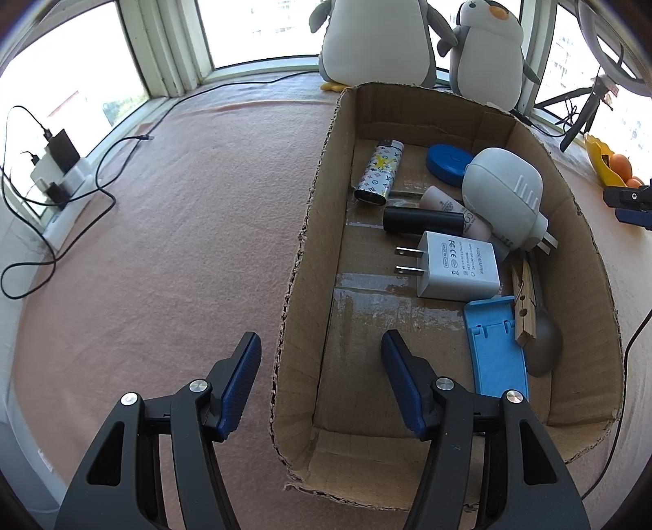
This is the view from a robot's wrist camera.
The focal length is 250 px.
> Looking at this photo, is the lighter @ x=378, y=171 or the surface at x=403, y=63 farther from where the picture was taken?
The surface at x=403, y=63.
